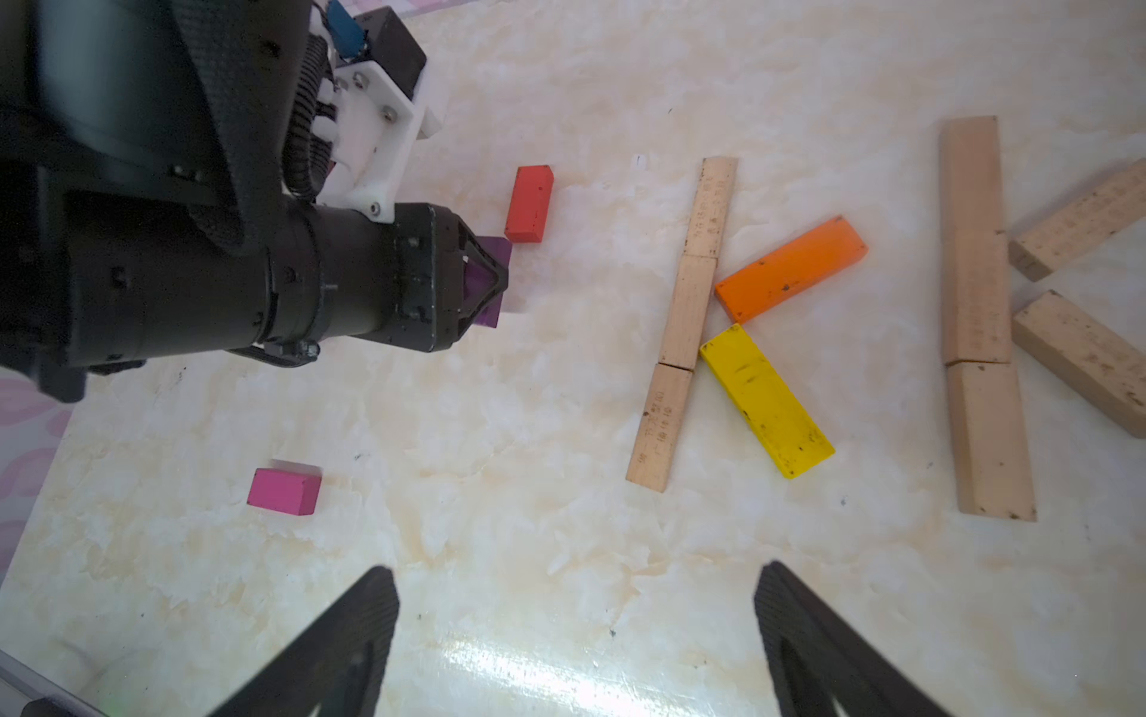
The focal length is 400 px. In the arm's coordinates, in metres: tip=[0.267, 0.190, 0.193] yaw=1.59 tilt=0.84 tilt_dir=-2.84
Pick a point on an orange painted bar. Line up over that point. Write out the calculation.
Orange painted bar: pixel (791, 270)
Spot straight below the gripper: (655, 540)
Gap right in the picture ≈ 0.100 m
Gap up in the picture ≈ 0.154 m
Picture right, in the arm's axes = (cos(yaw), sin(yaw)) = (cos(1.59), sin(1.59)) = (-0.019, 1.000)
Picture up, in the arm's axes = (-sin(yaw), cos(yaw)) = (-1.000, -0.019)
Move = gap right × picture right + gap up × picture up = 0.100 × (-0.019, 1.000) + 0.154 × (-1.000, -0.019) = (-0.156, 0.097) m
New position = tip + move = (0.267, 0.190) + (-0.156, 0.097) = (0.111, 0.287) m
Length of the move = √((-0.156)² + 0.097²) = 0.184 m
Already lined up (within 0.02 m)? 0.184 ≥ 0.02, so no
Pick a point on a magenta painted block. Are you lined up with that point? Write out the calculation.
Magenta painted block: pixel (286, 490)
Spot straight below the gripper: (655, 540)
Gap right in the picture ≈ -0.298 m
Gap up in the picture ≈ 0.029 m
Picture right, in the arm's axes = (cos(yaw), sin(yaw)) = (cos(1.59), sin(1.59)) = (-0.019, 1.000)
Picture up, in the arm's axes = (-sin(yaw), cos(yaw)) = (-1.000, -0.019)
Move = gap right × picture right + gap up × picture up = -0.298 × (-0.019, 1.000) + 0.029 × (-1.000, -0.019) = (-0.023, -0.299) m
New position = tip + move = (0.267, 0.190) + (-0.023, -0.299) = (0.244, -0.109) m
Length of the move = √((-0.023)² + (-0.299)²) = 0.300 m
Lined up (within 0.02 m)? 0.300 ≥ 0.02, so no
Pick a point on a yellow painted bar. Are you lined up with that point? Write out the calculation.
Yellow painted bar: pixel (766, 401)
Spot straight below the gripper: (655, 540)
Gap right in the picture ≈ 0.073 m
Gap up in the picture ≈ 0.076 m
Picture right, in the arm's axes = (cos(yaw), sin(yaw)) = (cos(1.59), sin(1.59)) = (-0.019, 1.000)
Picture up, in the arm's axes = (-sin(yaw), cos(yaw)) = (-1.000, -0.019)
Move = gap right × picture right + gap up × picture up = 0.073 × (-0.019, 1.000) + 0.076 × (-1.000, -0.019) = (-0.077, 0.072) m
New position = tip + move = (0.267, 0.190) + (-0.077, 0.072) = (0.190, 0.262) m
Length of the move = √((-0.077)² + 0.072²) = 0.105 m
Lined up (within 0.02 m)? 0.105 ≥ 0.02, so no
